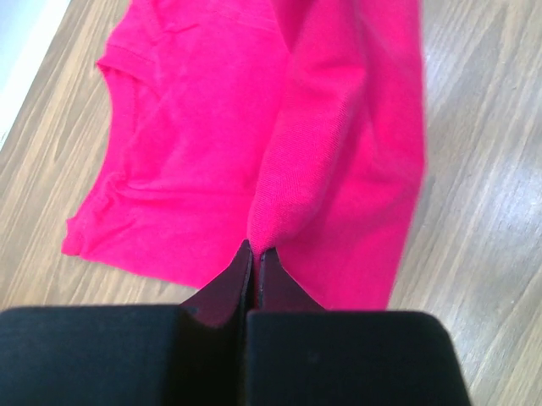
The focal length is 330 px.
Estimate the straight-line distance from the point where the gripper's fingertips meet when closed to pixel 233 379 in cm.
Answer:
8.8

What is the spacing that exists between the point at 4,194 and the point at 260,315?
403mm

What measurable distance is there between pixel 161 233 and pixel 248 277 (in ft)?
0.62

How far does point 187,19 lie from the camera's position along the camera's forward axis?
0.29 meters

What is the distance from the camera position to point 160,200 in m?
0.27

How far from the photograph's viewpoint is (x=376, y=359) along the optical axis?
0.101ft

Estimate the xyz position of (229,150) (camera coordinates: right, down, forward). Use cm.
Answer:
(-3.5, -4.6, 26.6)

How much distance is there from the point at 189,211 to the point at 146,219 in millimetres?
39

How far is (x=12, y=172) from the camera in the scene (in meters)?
0.33

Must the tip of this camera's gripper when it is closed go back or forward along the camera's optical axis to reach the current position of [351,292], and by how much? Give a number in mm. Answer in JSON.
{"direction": "forward", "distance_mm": 72}

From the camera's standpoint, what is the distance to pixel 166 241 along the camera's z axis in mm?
271

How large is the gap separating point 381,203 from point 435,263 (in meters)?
0.06

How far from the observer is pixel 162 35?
29.3 cm

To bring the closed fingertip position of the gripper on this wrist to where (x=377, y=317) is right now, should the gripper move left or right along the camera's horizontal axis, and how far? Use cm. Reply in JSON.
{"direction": "right", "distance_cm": 1.7}

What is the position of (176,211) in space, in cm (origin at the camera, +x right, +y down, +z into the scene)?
(-7.9, 0.4, 27.0)

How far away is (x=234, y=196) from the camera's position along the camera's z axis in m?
0.26

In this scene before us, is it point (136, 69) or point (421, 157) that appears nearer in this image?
point (421, 157)

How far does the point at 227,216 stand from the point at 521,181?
8.27 inches

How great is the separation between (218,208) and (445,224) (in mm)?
168

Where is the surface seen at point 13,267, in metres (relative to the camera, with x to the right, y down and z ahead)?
(-0.254, 0.059, 0.321)

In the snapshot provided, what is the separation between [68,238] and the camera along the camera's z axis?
0.30 metres

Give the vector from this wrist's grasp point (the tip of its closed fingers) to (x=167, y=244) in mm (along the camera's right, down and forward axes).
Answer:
(-80, 12, 122)

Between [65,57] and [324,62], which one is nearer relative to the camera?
[324,62]

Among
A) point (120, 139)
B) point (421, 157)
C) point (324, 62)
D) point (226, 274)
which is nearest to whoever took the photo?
point (226, 274)

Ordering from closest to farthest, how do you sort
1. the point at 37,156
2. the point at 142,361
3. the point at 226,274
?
the point at 142,361 → the point at 226,274 → the point at 37,156

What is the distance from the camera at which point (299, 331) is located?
0.03m

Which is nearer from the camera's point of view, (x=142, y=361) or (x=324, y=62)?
(x=142, y=361)
